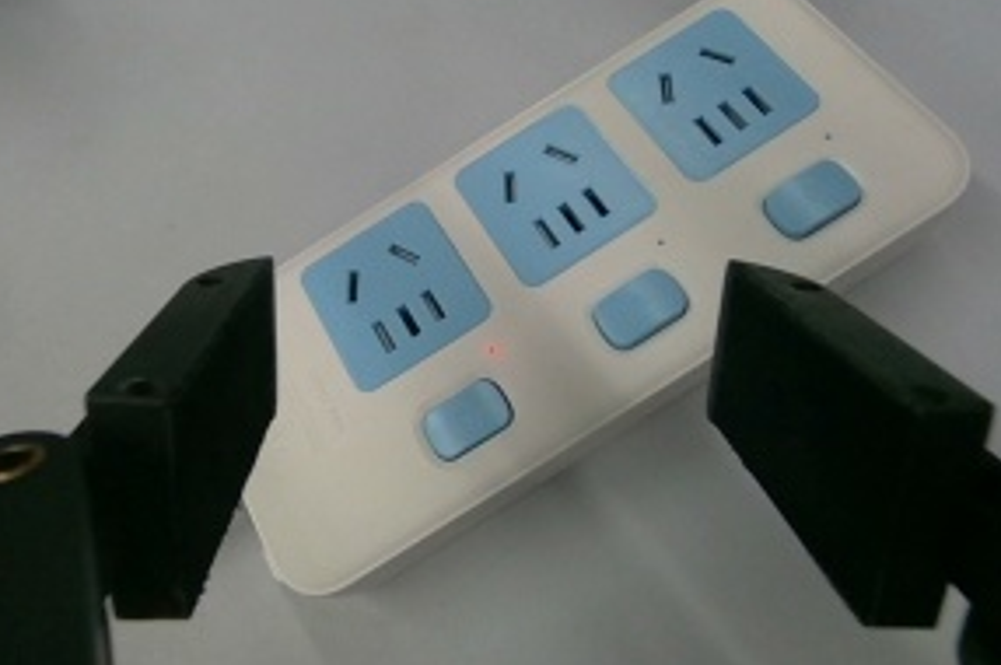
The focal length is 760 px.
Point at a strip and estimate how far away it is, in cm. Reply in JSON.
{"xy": [589, 267], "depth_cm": 16.2}
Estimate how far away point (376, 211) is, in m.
0.179
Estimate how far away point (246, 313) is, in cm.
9.2
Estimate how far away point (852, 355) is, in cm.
7.6
